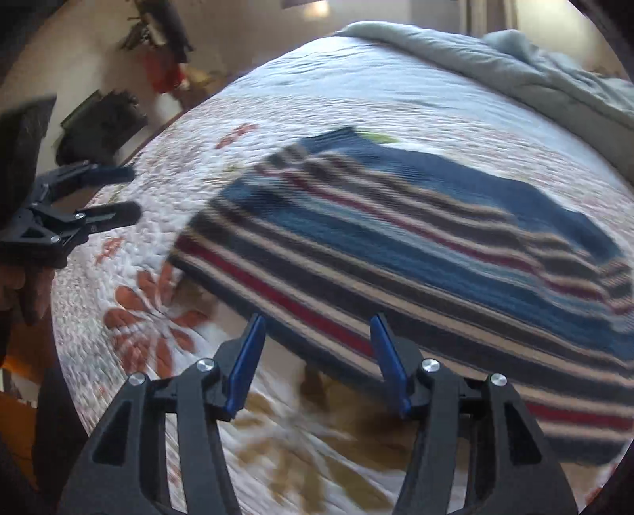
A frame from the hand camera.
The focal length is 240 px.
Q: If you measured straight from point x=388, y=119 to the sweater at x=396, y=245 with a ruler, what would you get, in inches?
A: I get 12.3 inches.
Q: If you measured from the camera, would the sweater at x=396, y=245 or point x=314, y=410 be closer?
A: Point x=314, y=410, by the look of it.
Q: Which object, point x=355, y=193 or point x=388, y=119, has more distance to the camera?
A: The farther one is point x=388, y=119.
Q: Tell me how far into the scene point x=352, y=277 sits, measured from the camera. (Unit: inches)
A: That's 8.0 inches.
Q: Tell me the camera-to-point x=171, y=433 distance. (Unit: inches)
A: About 6.5 inches.
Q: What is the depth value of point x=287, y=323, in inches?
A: 7.7 inches, roughly.
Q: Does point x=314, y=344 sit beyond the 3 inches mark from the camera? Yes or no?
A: yes
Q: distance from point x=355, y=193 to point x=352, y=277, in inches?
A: Roughly 4.0 inches in a straight line.
